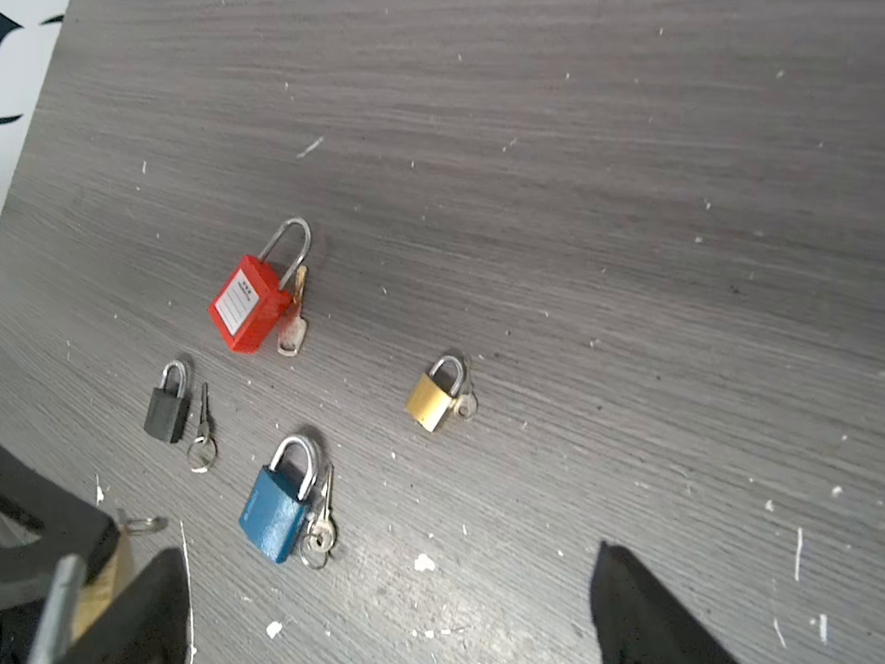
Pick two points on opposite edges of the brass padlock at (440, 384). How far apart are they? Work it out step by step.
Physical span ~ 3.6 cm
Opposite edges: (417, 419), (458, 358)
Apparent span = sqrt((458 - 417)**2 + (419 - 358)**2) = 73 px
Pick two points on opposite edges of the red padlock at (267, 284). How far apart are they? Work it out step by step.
Physical span ~ 4.2 cm
Opposite edges: (238, 264), (291, 301)
Apparent span = sqrt((291 - 238)**2 + (301 - 264)**2) = 65 px
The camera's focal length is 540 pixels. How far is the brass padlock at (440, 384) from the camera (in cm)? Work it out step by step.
Distance from the camera = focal length * physical span / apparent span = 540 * 3.6 / 73 = 26.6 cm
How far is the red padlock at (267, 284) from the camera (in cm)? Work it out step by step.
Distance from the camera = focal length * physical span / apparent span = 540 * 4.2 / 65 = 34.9 cm
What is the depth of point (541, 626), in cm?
23.4
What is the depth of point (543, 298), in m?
0.262
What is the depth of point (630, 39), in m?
0.264
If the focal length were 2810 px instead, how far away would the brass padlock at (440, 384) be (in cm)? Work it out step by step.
Distance from the camera = focal length * physical span / apparent span = 2810 * 3.6 / 73 = 138.6 cm
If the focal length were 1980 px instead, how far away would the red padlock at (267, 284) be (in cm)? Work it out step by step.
Distance from the camera = focal length * physical span / apparent span = 1980 * 4.2 / 65 = 127.9 cm
